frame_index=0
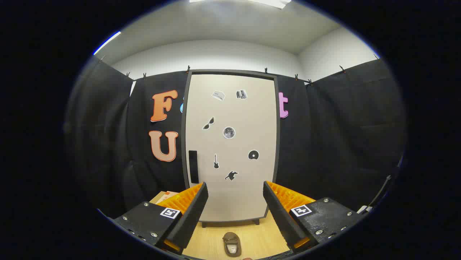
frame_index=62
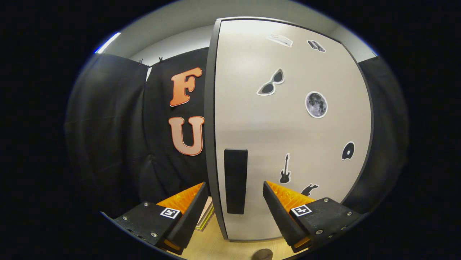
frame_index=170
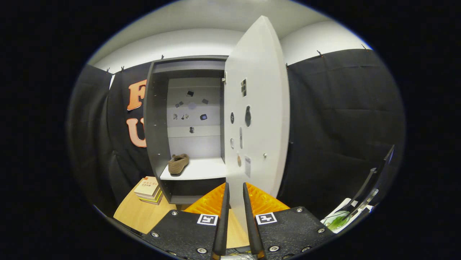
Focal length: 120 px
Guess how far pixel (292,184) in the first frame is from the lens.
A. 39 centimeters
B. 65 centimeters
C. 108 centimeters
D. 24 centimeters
C. 108 centimeters
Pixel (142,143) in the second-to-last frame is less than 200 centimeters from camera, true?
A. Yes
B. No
A. Yes
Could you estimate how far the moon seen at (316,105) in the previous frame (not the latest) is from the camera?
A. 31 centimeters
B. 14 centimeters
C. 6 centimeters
B. 14 centimeters
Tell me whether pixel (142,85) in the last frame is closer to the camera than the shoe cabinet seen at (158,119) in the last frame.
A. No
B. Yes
A. No
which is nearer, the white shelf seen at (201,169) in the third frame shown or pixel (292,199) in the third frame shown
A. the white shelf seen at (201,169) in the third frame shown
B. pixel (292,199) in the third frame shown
A. the white shelf seen at (201,169) in the third frame shown
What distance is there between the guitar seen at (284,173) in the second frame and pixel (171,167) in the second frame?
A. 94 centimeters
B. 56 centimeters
A. 94 centimeters
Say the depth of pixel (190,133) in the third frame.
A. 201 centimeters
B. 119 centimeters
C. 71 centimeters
C. 71 centimeters
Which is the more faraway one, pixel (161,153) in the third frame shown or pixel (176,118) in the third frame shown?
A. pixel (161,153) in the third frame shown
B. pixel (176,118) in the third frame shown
B. pixel (176,118) in the third frame shown
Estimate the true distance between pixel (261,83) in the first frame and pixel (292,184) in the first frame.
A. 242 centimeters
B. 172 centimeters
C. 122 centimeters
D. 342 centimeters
C. 122 centimeters
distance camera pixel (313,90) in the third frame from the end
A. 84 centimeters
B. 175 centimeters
A. 84 centimeters
